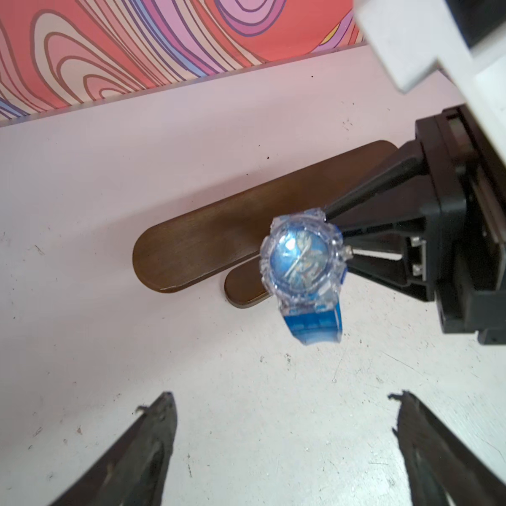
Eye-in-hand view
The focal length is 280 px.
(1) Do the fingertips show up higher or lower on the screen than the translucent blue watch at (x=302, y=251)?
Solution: lower
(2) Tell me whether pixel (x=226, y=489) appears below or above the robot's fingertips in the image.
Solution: below
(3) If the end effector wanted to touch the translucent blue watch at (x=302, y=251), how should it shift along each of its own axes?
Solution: right by 8 mm, up by 32 mm, forward by 45 mm
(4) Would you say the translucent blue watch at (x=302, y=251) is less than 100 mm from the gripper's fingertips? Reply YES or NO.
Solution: YES
